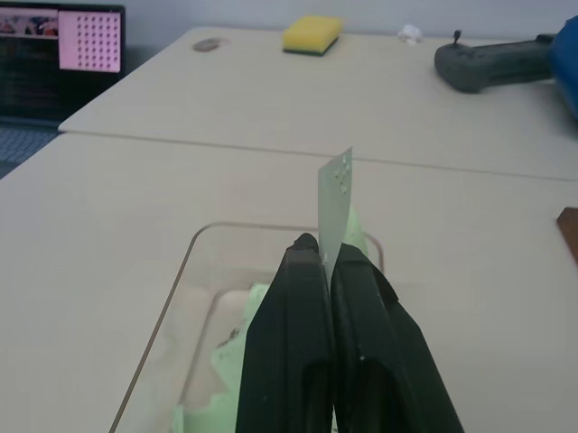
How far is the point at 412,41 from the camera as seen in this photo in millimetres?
611

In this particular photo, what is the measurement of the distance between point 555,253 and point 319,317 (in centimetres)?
25.4

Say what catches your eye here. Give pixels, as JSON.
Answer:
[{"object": "green note", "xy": [336, 202]}]

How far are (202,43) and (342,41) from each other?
0.25m

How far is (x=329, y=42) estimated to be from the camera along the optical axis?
58.9 centimetres

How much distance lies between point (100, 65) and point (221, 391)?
0.76 metres

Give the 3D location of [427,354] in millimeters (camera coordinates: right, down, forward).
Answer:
(24, 24, 61)

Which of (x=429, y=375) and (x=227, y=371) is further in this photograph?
(x=227, y=371)

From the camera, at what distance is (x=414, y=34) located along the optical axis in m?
0.61

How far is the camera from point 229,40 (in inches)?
25.62

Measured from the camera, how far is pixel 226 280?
23.4 centimetres

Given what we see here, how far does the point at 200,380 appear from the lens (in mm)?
189

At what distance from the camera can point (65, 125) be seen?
42.6cm

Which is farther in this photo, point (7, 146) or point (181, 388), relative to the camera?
point (7, 146)

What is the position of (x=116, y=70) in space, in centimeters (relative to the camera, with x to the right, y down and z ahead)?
(-35.2, -30.5, 72.2)

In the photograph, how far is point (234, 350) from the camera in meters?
0.20

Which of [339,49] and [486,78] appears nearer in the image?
[486,78]
